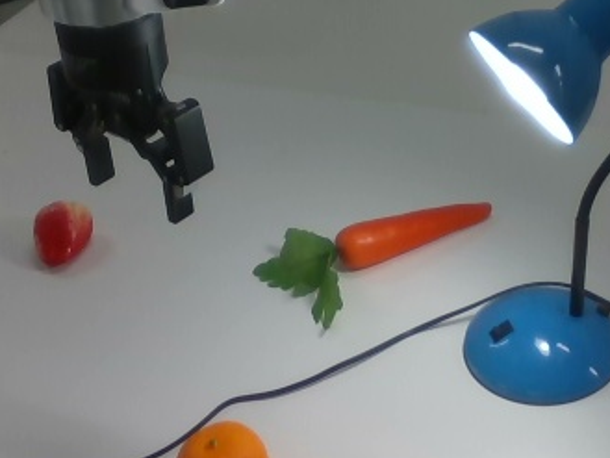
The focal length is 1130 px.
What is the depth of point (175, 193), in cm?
83.7
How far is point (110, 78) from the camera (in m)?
0.786
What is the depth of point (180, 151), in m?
0.798
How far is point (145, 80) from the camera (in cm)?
79.7
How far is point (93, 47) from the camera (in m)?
0.772
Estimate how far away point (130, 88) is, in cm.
79.3
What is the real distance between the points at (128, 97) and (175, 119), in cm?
4.6
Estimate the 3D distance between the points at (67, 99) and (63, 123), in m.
0.022
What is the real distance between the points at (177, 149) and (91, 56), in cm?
8.8
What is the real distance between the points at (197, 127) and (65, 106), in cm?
13.2
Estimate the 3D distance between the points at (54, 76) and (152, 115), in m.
0.103
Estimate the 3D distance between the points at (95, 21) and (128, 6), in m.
0.024
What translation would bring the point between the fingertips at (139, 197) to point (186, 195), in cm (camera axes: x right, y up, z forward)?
4.3, 0.3, -4.4
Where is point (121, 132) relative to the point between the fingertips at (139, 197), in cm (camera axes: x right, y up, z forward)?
-0.5, 5.0, -4.6
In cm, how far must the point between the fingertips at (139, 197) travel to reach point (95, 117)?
7.9
